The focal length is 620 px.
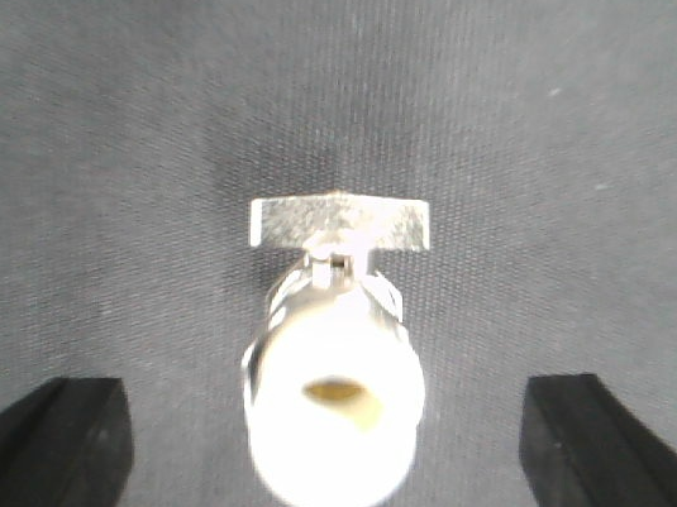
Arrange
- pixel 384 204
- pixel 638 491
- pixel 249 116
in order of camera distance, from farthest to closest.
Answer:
pixel 249 116
pixel 384 204
pixel 638 491

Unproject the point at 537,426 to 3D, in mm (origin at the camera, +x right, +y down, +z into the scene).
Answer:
(31, 27, 101)

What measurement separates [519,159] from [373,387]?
109 millimetres

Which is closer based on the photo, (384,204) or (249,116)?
(384,204)

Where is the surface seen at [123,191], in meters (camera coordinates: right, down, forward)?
(-0.073, -0.021, 0.209)

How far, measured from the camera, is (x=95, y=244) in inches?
8.40

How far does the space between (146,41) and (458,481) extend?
0.188 metres

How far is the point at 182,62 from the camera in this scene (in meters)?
0.200

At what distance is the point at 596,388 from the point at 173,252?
151 millimetres

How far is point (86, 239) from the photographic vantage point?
0.213 meters

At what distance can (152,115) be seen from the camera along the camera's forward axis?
20.4 centimetres

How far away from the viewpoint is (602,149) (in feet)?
0.674

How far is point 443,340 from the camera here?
0.727 feet

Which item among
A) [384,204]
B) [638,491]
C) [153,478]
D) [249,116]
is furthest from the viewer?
[153,478]

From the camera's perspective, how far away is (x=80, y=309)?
0.218m

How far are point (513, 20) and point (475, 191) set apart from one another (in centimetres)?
5.4

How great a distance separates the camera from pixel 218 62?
7.86 inches

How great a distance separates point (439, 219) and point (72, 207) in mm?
124

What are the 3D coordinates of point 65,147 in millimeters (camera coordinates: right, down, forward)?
(-91, -35, 206)

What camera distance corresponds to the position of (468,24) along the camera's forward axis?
0.197m

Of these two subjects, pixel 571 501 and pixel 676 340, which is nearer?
pixel 571 501

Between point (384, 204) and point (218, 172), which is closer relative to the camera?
point (384, 204)

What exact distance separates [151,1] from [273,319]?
0.115m
